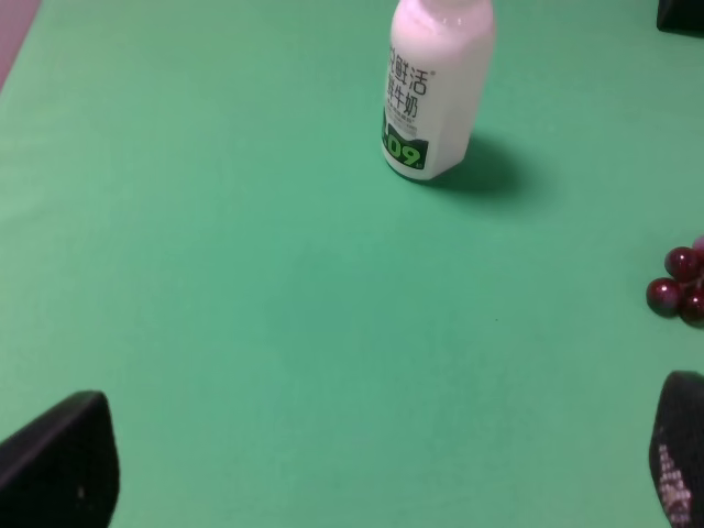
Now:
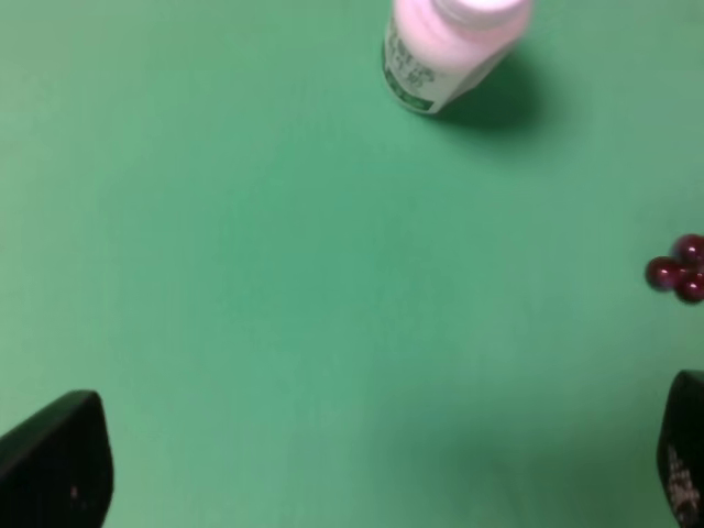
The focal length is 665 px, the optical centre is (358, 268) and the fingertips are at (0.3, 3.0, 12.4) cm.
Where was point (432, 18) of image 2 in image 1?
[421, 14]
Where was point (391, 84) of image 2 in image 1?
[391, 146]
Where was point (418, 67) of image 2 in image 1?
[413, 76]
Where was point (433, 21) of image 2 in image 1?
[422, 16]
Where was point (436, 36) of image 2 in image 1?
[425, 27]
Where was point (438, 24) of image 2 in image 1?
[426, 17]
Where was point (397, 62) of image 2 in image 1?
[396, 97]
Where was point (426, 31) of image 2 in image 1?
[417, 26]
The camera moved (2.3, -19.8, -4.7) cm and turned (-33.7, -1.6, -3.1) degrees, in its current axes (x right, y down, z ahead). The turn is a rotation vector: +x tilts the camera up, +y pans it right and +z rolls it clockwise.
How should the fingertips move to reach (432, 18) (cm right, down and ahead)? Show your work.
Same point in image 1: (421, 14)
Lens distortion: small
Without the rotation = (421, 14) rotated by (33.7, 1.6, 3.1) degrees = (522, -662)
Disparity in y = -662 - 18 = -680 px
Pixels from centre = -662 - 268 = -930 px
Depth = (focal length * move down - pixels from centre * move ahead) / disparity = (665 * (-19.8) - (-930) * (-4.7)) / (-680) = (-13167 - 4371) / (-680) = -17538 / (-680) = 25.8 cm
Right of the camera = (x - centre x) * depth / focal length = (432 - 358) * 25.8 / 665 = 2.9 cm
Down from the camera = (y - centre y) * depth / focal length = (18 - 268) * 25.8 / 665 = -9.7 cm
Offset = (right, down, depth) - fingertips = (2.9, -9.7, 25.8) - (0.3, 3.0, 12.4) = (2.6, -12.7, 13.4) cm
Between the fingers? no
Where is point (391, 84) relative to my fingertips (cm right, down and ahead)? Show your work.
Same point in image 1: (391, 146)
Lens distortion: small
Without the rotation = (391, 146) rotated by (33.7, 1.6, 3.1) degrees = (448, -373)
Disparity in y = -373 - 84 = -457 px
Pixels from centre = -373 - 268 = -641 px
Depth = (focal length * move down - pixels from centre * move ahead) / disparity = (665 * (-19.8) - (-641) * (-4.7)) / (-457) = (-13167 - 3012.7) / (-457) = -16179.7 / (-457) = 35.4 cm
Right of the camera = (x - centre x) * depth / focal length = (391 - 358) * 35.4 / 665 = 1.8 cm
Down from the camera = (y - centre y) * depth / focal length = (84 - 268) * 35.4 / 665 = -9.8 cm
Offset = (right, down, depth) - fingertips = (1.8, -9.8, 35.4) - (0.3, 3.0, 12.4) = (1.5, -12.8, 23.0) cm
Between the fingers? no
